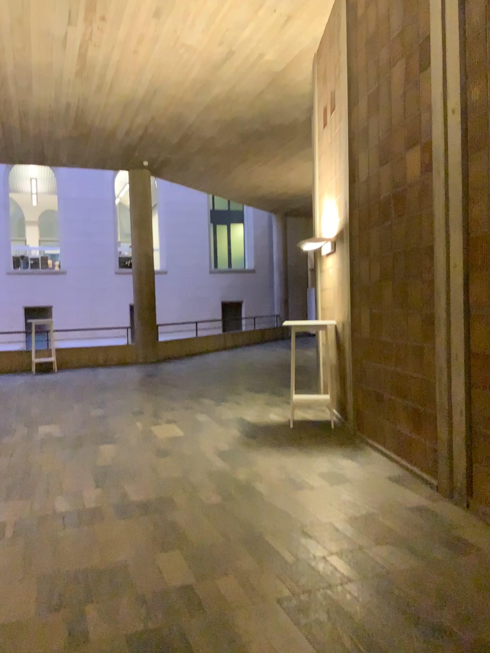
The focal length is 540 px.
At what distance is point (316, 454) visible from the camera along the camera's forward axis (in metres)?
4.88

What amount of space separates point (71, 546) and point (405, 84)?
400 cm

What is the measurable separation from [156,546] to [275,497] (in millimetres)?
1038

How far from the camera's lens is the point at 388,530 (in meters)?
3.29

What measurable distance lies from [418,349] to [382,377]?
77 centimetres

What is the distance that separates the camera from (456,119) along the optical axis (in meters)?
3.54

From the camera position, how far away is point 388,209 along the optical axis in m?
4.70

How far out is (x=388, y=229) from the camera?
15.5 ft

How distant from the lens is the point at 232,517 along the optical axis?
3521 millimetres

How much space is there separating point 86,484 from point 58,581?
4.76ft

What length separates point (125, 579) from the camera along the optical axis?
2.77 metres

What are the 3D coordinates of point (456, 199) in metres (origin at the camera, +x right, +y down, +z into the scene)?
(1.41, -0.80, 3.61)

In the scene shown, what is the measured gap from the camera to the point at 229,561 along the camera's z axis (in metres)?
2.94

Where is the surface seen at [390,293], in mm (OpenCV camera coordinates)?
(1276, -227, 4746)

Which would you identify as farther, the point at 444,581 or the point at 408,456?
the point at 408,456

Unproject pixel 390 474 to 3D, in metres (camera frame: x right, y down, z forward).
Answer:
(1.16, 1.23, 4.31)

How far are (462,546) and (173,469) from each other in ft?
7.63

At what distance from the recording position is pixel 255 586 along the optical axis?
2.67 metres

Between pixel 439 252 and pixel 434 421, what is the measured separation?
48.0 inches

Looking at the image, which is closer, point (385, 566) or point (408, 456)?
point (385, 566)
